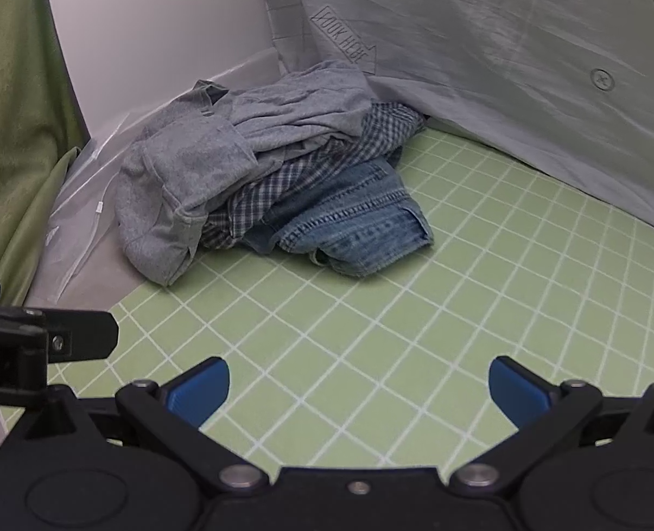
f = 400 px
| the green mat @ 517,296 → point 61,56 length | 61.1 centimetres |
